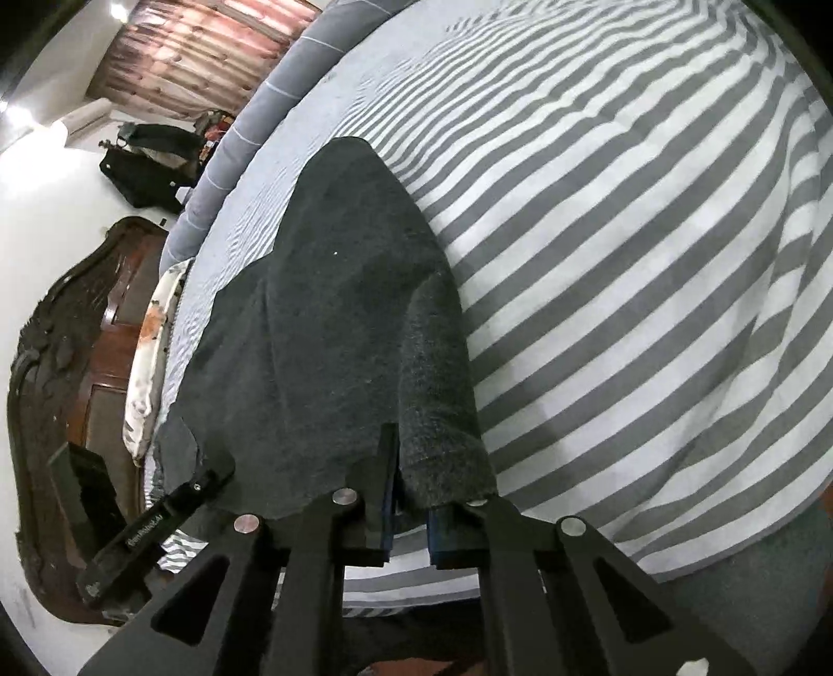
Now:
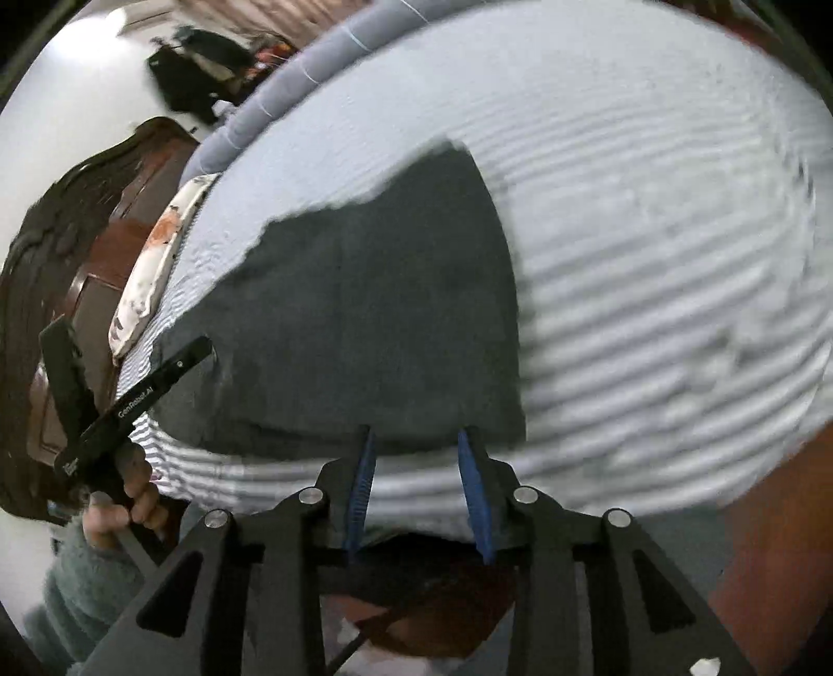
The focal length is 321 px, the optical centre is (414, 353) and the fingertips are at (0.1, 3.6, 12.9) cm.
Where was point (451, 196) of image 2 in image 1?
[350, 198]
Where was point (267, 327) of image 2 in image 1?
[224, 410]
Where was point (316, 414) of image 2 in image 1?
[276, 502]
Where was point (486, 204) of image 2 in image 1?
[397, 193]
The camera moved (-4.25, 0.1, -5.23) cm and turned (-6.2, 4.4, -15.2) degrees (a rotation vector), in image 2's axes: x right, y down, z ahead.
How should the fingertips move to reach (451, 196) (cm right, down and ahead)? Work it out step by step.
In image 1: (350, 198)
Lens distortion: large, but it mostly cancels out here
Corrected for the turn = (350, 198) rotated by (6.2, -4.4, 15.2) degrees = (371, 134)
Disparity in x = 371 - 451 = -80 px
Pixels from centre = 371 - 414 = -43 px
Depth = (focal length * move right - pixels from centre * move ahead) / disparity = (321 * (-4.25) - (-43) * (-5.23)) / (-80) = (-1364.25 - 224.89) / (-80) = -1589.14 / (-80) = 19.9 cm
Right of the camera: about 2.5 cm
Down from the camera: about -10.8 cm
From the fingertips = (right, down, depth) - fingertips = (2.5, -10.8, 19.9) - (0.1, 3.6, 12.9) = (2.4, -14.4, 7.0) cm
Would the fingertips close on that exact spot? no
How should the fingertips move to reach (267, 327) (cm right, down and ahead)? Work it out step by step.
In image 1: (224, 410)
Lens distortion: too large to triangulate
Depth by eye: about 26.5 cm
Right of the camera: about -13.2 cm
Down from the camera: about -2.3 cm
From the fingertips = (right, down, depth) - fingertips = (-13.2, -2.3, 26.5) - (0.1, 3.6, 12.9) = (-13.3, -5.9, 13.6) cm
Would the fingertips close on that exact spot? no
